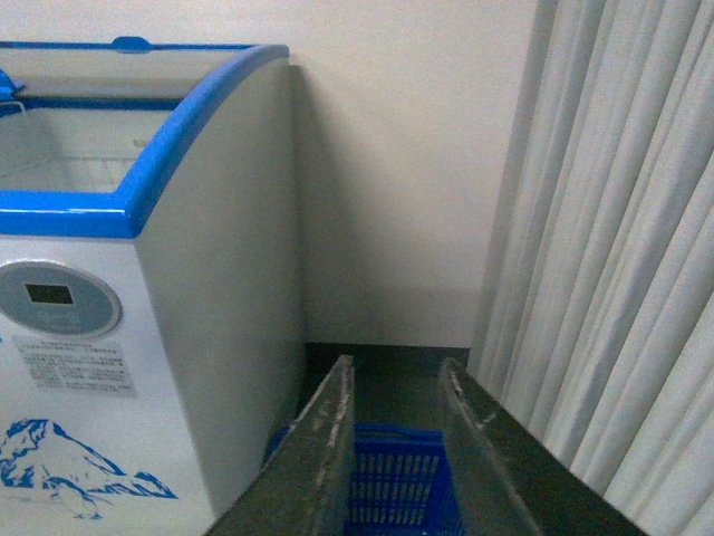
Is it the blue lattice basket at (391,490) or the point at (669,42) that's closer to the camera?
The point at (669,42)
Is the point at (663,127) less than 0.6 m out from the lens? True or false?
True
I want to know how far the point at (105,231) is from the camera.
0.320 m
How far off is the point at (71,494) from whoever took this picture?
0.495 m
